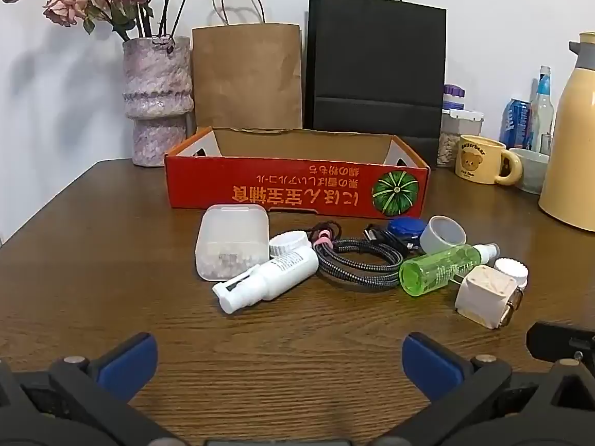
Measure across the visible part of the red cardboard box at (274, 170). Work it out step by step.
Physical size ~ 32.7 cm
Edge pixels: (165, 164), (427, 179)
Size in the image = sqrt((427 - 165)**2 + (179 - 164)**2) = 262 px
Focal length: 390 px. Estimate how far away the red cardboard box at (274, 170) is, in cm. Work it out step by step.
Depth = focal length * physical size / size in the image = 390 * 32.7 / 262 = 48.7 cm
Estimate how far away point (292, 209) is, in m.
0.482
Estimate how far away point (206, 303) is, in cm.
30.6
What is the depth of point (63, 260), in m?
0.359
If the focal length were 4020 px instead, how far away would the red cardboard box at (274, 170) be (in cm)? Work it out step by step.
Depth = focal length * physical size / size in the image = 4020 * 32.7 / 262 = 501.7 cm
